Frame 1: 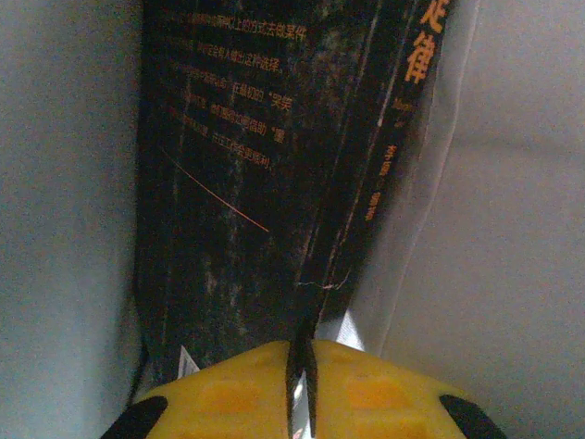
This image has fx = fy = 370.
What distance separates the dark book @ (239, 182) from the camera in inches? Seen from the camera, the dark book @ (239, 182) lies at a depth of 4.5 inches.
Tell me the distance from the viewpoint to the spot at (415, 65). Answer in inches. Along the camera's viewing axis, the spot at (415, 65) is 3.0 inches out.
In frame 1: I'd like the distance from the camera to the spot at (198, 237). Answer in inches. The range from the camera to the spot at (198, 237) is 5.4 inches.
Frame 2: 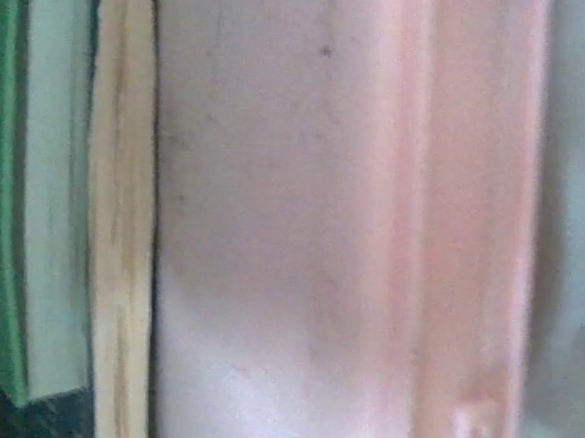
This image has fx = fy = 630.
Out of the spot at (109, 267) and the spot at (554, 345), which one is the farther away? Seen from the camera, of the spot at (109, 267) and the spot at (554, 345) the further one is the spot at (109, 267).
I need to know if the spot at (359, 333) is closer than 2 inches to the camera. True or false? False.
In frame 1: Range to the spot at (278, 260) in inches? The spot at (278, 260) appears at a camera distance of 4.1 inches.
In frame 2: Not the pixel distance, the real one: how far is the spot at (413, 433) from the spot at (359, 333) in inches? Between the spot at (413, 433) and the spot at (359, 333), the distance is 0.6 inches.
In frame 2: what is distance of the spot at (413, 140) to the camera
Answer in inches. The distance from the camera to the spot at (413, 140) is 3.2 inches.
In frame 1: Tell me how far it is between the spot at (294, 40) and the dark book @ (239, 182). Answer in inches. Measured in 3D, the distance from the spot at (294, 40) to the dark book @ (239, 182) is 1.7 inches.
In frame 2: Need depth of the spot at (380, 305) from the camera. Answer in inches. Judging by eye, the spot at (380, 305) is 3.2 inches from the camera.
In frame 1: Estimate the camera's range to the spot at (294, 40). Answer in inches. The spot at (294, 40) is at a depth of 3.5 inches.
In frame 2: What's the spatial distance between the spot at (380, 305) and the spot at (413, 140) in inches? distance from the spot at (380, 305) to the spot at (413, 140) is roughly 0.9 inches
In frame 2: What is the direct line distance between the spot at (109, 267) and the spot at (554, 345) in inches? Straight-line distance, the spot at (109, 267) to the spot at (554, 345): 3.3 inches.
